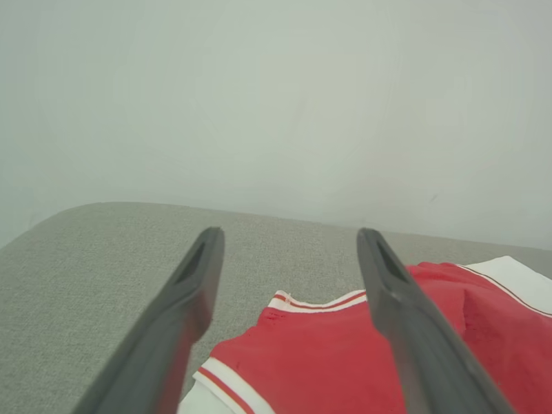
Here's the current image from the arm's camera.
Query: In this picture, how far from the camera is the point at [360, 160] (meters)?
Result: 0.605m.
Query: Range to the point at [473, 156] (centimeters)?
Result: 59.2cm.
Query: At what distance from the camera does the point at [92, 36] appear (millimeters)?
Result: 552mm.
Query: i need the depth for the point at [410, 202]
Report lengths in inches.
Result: 24.9in.
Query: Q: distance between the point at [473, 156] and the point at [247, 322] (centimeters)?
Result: 53.1cm.
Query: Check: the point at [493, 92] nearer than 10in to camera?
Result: No.
